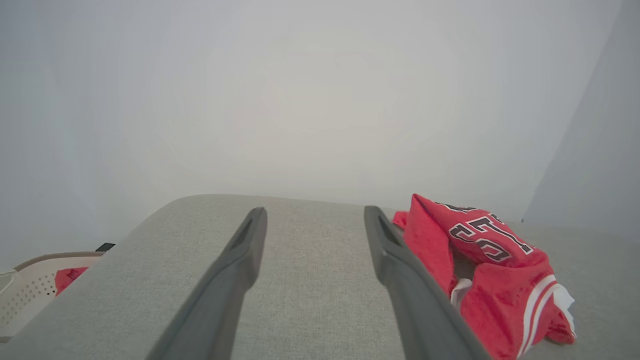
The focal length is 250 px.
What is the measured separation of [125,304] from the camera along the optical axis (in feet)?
0.859

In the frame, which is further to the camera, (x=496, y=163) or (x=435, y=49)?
(x=496, y=163)

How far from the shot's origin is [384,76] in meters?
0.574

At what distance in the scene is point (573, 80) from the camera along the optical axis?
58.7 cm

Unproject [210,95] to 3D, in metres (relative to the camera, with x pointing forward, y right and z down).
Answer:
(0.570, -0.253, -0.180)

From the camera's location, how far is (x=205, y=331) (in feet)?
0.180

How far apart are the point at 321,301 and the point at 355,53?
50.5 centimetres

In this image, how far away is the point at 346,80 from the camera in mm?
575

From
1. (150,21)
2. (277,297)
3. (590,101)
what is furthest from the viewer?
(590,101)

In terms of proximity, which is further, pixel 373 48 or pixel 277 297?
pixel 373 48

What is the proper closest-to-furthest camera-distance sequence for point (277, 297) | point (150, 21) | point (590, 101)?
1. point (277, 297)
2. point (150, 21)
3. point (590, 101)

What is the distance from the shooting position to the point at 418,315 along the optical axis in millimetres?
60

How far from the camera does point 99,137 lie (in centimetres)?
59.1

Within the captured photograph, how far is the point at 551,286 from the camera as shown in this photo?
0.235 metres

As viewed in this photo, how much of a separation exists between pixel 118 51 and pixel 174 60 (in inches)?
4.75

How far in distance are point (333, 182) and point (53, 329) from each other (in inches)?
22.14

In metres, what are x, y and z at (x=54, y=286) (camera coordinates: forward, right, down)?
(0.550, -0.637, 0.277)

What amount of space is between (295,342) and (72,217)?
802 millimetres

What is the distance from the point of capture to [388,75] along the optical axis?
574mm

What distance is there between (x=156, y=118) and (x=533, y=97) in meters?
0.943

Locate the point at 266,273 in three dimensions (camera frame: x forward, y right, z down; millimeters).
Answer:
(303, -65, 126)

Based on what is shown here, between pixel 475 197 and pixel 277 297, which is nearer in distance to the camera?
pixel 277 297

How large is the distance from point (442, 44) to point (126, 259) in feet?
2.362
